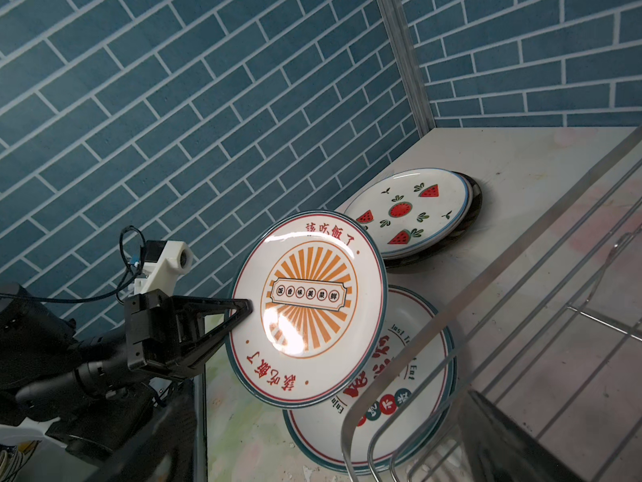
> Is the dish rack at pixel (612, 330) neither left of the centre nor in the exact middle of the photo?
Yes
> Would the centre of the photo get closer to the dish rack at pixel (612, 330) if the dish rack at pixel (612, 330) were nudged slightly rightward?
No
